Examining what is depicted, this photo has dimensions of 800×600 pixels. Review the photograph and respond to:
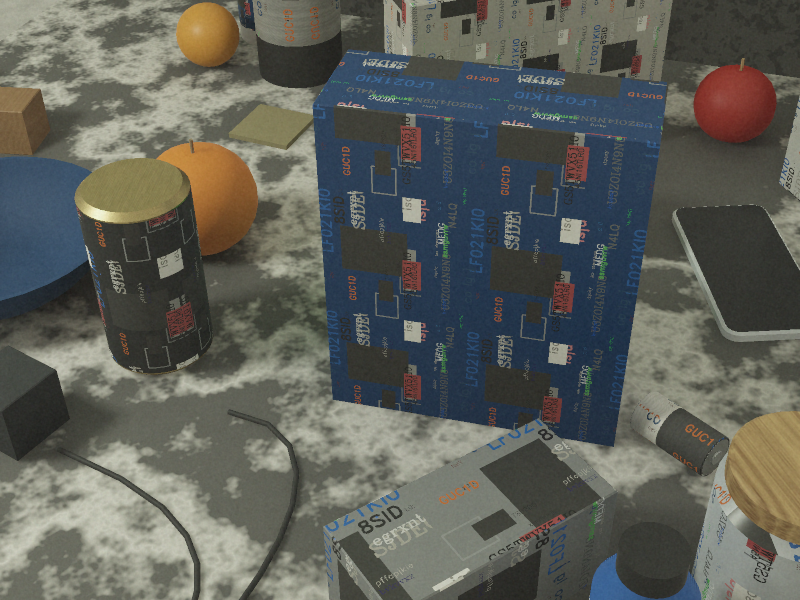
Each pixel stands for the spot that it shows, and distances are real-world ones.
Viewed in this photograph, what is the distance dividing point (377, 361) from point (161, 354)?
0.137m

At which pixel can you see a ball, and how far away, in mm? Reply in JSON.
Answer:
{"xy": [207, 34], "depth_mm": 982}

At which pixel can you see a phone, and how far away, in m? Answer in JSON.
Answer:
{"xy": [742, 270], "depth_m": 0.757}

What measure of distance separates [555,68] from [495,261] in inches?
11.78

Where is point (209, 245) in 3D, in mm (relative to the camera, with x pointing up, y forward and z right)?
(37, 761, -130)

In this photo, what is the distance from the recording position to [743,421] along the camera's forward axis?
2.153 feet

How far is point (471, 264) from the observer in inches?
23.03

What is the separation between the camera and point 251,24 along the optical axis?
3.421 feet

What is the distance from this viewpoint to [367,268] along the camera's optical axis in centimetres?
60.4

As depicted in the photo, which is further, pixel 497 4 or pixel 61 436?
pixel 497 4

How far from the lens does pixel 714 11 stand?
1.180 m

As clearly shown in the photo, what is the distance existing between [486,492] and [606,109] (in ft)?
0.635

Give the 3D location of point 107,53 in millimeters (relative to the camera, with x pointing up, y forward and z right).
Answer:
(232, 1045, -275)

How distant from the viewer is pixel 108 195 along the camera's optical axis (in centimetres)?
63.2

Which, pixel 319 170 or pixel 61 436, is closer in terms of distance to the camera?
pixel 319 170

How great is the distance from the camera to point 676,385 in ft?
2.234

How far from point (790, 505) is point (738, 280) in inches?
12.04

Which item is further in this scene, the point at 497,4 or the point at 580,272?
the point at 497,4

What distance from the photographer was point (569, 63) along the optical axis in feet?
2.724
